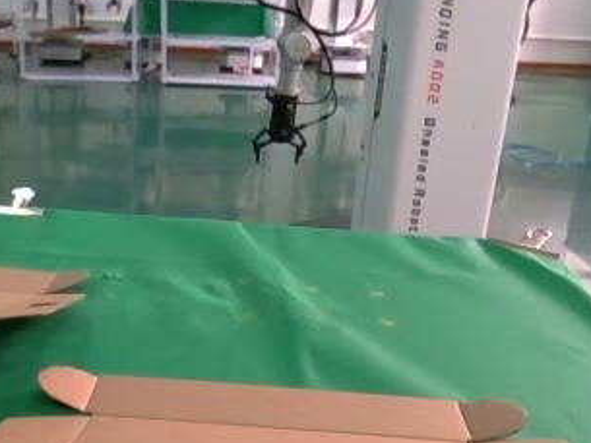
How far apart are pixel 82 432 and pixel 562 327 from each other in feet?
1.519

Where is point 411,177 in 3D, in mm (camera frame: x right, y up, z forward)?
(261, 99, 1809)

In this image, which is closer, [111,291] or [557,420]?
[557,420]

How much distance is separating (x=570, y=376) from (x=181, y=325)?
0.323 m

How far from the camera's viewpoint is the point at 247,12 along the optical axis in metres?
4.815

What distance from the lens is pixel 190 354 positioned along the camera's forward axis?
60.0cm

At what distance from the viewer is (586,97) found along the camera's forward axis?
5.581 metres

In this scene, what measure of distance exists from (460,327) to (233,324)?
20.5 centimetres

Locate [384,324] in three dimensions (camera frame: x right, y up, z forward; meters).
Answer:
(0.079, -0.093, 0.693)

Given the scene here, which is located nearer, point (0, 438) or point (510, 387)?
point (0, 438)

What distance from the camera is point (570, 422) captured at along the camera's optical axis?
1.858 ft

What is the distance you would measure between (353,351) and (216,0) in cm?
444.1

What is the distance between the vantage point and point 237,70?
16.898ft

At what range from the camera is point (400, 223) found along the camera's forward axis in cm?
183.4

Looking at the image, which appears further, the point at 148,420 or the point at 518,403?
the point at 518,403

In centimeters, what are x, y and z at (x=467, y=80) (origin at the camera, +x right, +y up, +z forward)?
(37.1, 30.6, 175.5)

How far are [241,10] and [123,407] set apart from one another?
4.547 metres

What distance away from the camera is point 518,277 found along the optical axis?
0.848 m

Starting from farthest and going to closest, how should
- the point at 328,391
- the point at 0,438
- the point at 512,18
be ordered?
1. the point at 512,18
2. the point at 328,391
3. the point at 0,438

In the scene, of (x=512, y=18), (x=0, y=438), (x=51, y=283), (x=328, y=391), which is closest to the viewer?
(x=0, y=438)

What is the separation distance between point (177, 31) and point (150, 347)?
14.656 feet

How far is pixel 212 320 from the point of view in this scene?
66.8 centimetres

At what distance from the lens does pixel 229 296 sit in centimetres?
71.7
